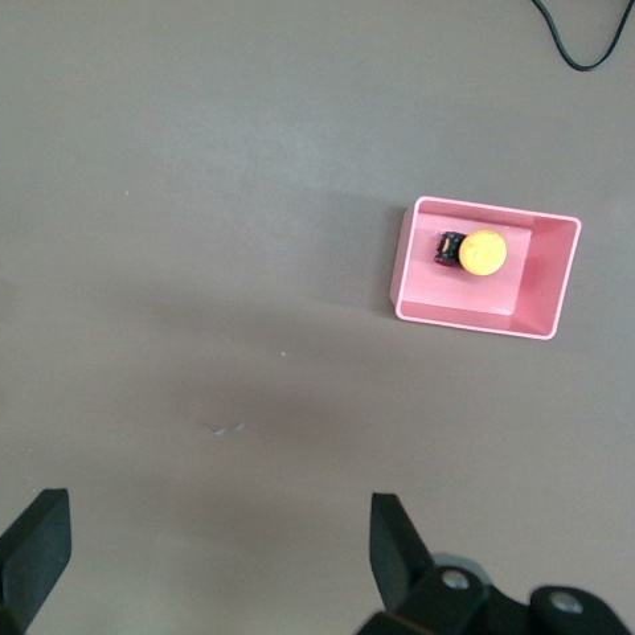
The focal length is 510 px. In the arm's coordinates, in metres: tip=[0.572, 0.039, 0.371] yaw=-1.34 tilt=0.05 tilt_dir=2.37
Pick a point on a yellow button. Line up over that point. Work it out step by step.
Yellow button: at (483, 252)
Spot straight below the gripper: (260, 325)
Error right in the image ~ 0.192 m
Error up in the image ~ 0.074 m
Image right, in the arm's axes = (cos(yaw), sin(yaw)) = (cos(-1.34), sin(-1.34)) = (0.229, -0.973)
Image up, in the arm's axes = (-sin(yaw), cos(yaw)) = (0.973, 0.229)
Move = error right * image right + error up * image up = 0.192 * (0.229, -0.973) + 0.074 * (0.973, 0.229) = (0.116, -0.170) m
Goal = tip + move = (0.572, 0.039) + (0.116, -0.170) = (0.688, -0.131) m
Distance to move = sqrt(0.116**2 + (-0.170)**2) = 0.206 m
Lined up already (within 0.02 m)? 0.206 >= 0.02, so no
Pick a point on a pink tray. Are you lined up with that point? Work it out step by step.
Pink tray: at (515, 300)
Spot straight below the gripper: (260, 325)
Error right in the image ~ 0.258 m
Error up in the image ~ 0.023 m
Image right, in the arm's axes = (cos(yaw), sin(yaw)) = (cos(-1.34), sin(-1.34)) = (0.229, -0.973)
Image up, in the arm's axes = (-sin(yaw), cos(yaw)) = (0.973, 0.229)
Move = error right * image right + error up * image up = 0.258 * (0.229, -0.973) + 0.023 * (0.973, 0.229) = (0.081, -0.246) m
Goal = tip + move = (0.572, 0.039) + (0.081, -0.246) = (0.653, -0.207) m
Distance to move = sqrt(0.081**2 + (-0.246)**2) = 0.259 m
Lined up (within 0.02 m)? 0.259 >= 0.02, so no
